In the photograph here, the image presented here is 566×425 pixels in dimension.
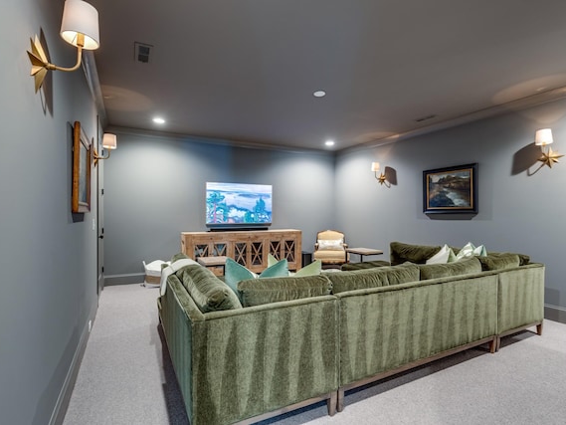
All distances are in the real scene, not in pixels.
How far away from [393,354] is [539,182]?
3.21 metres

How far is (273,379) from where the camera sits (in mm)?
1700

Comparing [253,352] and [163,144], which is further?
[163,144]

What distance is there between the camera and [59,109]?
181cm

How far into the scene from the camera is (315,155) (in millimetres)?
6963

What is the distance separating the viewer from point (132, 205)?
5127mm

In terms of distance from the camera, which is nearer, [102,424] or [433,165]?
[102,424]

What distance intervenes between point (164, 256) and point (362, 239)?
390cm

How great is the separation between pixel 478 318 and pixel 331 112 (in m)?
3.04

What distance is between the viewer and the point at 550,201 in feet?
12.3

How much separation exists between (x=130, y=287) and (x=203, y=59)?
3766mm

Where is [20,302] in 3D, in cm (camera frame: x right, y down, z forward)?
(-103, 35, 116)

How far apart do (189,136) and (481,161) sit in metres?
4.72

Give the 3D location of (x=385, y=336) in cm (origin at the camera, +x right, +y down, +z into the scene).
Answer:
(69, 85, 210)

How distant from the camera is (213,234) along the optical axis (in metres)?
5.29

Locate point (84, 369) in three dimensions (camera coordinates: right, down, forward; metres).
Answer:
(-1.57, 1.24, 2.35)

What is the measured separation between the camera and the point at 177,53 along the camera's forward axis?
269 cm

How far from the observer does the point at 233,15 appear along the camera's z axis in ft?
7.17

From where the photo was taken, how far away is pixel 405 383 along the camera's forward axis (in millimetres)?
2276

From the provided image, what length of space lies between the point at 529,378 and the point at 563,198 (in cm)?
235

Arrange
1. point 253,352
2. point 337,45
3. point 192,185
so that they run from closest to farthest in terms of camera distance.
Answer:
1. point 253,352
2. point 337,45
3. point 192,185

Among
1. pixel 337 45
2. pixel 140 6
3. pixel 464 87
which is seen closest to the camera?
pixel 140 6

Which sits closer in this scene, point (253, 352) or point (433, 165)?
point (253, 352)
